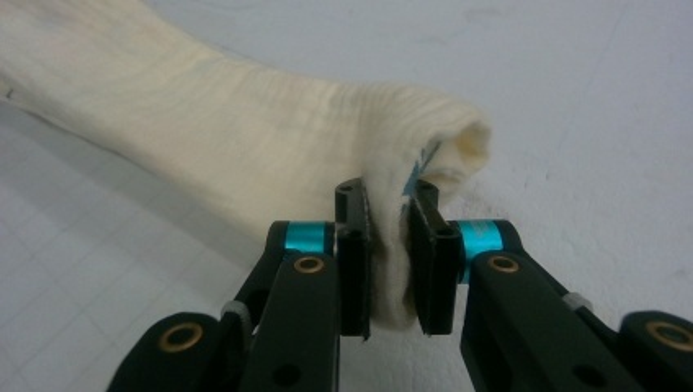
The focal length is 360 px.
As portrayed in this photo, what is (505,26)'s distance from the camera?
0.691 ft

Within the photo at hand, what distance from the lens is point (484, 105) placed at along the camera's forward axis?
0.17m

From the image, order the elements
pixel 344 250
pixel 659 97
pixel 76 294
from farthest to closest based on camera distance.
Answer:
pixel 659 97 → pixel 76 294 → pixel 344 250

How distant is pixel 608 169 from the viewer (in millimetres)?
147

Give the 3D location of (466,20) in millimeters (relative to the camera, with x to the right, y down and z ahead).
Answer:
(74, -108, 217)

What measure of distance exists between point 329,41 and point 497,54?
0.319 feet

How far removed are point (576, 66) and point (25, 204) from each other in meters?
0.28

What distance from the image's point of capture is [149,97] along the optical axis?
0.17m

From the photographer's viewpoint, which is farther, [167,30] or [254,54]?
[254,54]

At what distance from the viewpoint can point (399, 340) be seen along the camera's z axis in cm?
11.2

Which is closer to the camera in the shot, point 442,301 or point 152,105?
point 442,301

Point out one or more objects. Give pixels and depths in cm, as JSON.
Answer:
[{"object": "cloth", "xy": [245, 139], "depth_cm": 15.6}]

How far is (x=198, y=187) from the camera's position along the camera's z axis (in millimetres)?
139

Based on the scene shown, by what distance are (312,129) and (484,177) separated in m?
0.07

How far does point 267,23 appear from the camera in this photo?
23.3cm

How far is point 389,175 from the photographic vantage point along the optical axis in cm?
10.0

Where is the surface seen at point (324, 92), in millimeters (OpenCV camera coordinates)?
(-10, -47, 162)

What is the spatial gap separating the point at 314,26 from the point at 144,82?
0.352 ft
